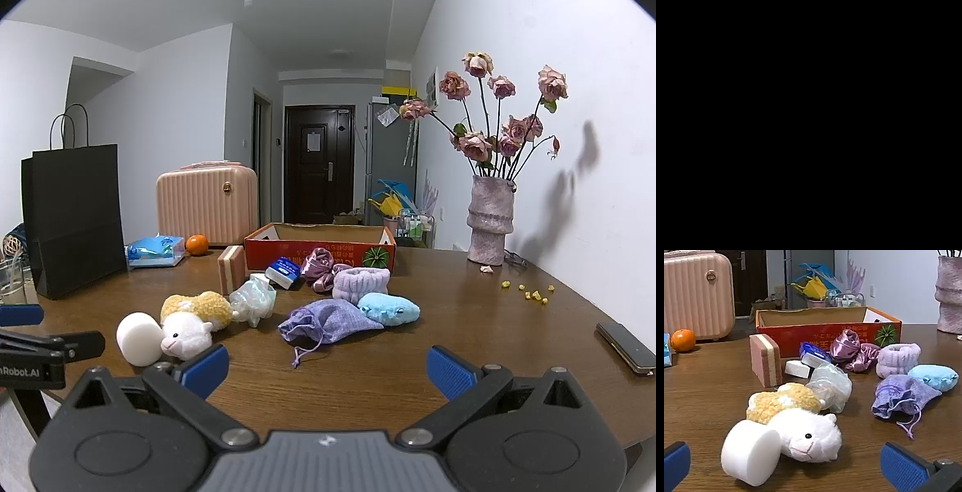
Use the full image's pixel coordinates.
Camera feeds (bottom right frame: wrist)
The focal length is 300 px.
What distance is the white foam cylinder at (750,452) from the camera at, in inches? 9.9 inches.
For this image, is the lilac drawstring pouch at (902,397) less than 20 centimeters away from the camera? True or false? false
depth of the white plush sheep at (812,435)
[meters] I'd say 0.290 meters.
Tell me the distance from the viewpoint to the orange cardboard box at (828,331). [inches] It's about 25.1 inches away.
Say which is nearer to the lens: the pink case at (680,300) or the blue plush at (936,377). The closer one is the blue plush.
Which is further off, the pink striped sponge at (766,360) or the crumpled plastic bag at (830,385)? The pink striped sponge is the farther one.
